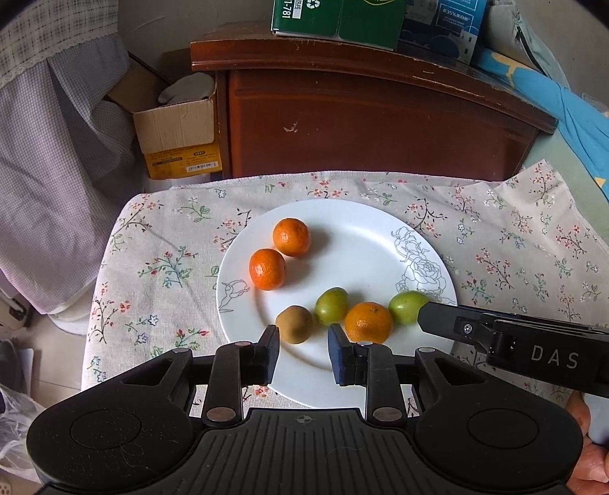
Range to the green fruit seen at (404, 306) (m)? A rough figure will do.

approx. 0.21 m

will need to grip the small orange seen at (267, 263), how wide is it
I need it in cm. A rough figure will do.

approx. 3 cm

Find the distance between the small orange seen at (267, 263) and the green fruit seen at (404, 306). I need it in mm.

approx. 110 mm

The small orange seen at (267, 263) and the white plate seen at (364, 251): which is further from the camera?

the white plate

